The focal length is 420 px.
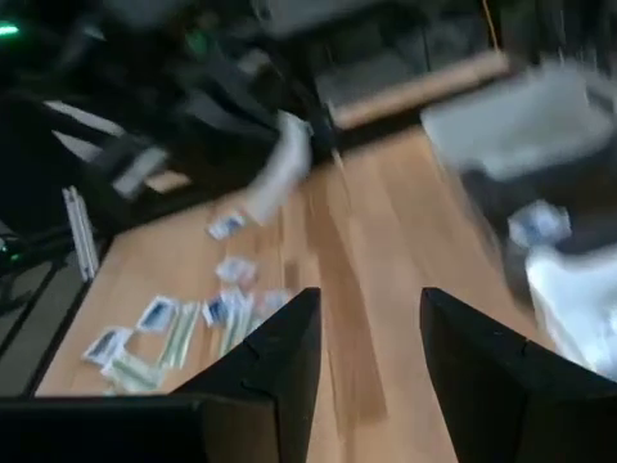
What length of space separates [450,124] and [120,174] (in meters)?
0.404

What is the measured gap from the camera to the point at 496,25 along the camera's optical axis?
2.318 metres

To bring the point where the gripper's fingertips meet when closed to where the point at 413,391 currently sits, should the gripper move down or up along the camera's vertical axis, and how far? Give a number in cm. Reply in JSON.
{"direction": "down", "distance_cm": 11.3}

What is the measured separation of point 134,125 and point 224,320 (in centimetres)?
25.9

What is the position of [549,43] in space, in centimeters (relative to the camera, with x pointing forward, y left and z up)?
(176.7, -107.5, 84.1)

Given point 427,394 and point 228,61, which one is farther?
point 427,394

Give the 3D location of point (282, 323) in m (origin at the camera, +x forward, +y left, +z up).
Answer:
(0.083, 0.005, -0.018)

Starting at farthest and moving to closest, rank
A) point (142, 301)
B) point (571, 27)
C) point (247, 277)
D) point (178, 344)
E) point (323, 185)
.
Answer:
1. point (571, 27)
2. point (323, 185)
3. point (142, 301)
4. point (247, 277)
5. point (178, 344)

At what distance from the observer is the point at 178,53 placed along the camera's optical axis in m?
0.282

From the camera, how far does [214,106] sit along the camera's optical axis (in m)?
0.283

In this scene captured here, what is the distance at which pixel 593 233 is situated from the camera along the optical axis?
0.969 feet

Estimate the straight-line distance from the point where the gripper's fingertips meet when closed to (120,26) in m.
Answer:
0.248

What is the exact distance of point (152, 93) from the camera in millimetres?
281

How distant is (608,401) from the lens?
0.041 meters

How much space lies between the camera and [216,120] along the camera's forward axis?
0.279m

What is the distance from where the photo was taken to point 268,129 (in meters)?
0.281

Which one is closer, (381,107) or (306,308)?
(306,308)

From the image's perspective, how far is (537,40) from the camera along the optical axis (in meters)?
1.803

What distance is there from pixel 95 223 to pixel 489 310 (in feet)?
2.120

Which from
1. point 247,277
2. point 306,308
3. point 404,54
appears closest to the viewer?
point 306,308

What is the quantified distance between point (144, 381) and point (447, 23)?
144.57 inches

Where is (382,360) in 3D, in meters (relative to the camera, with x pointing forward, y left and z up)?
(0.368, -0.067, -0.115)

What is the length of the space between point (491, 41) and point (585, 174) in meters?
2.356

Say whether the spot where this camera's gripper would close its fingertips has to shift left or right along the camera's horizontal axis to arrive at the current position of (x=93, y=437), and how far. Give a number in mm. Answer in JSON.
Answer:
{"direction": "left", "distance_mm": 36}

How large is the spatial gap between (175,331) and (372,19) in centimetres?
79.3

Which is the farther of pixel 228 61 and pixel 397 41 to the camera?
pixel 397 41

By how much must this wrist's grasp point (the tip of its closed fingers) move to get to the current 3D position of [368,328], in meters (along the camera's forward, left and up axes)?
(0.293, -0.041, -0.076)
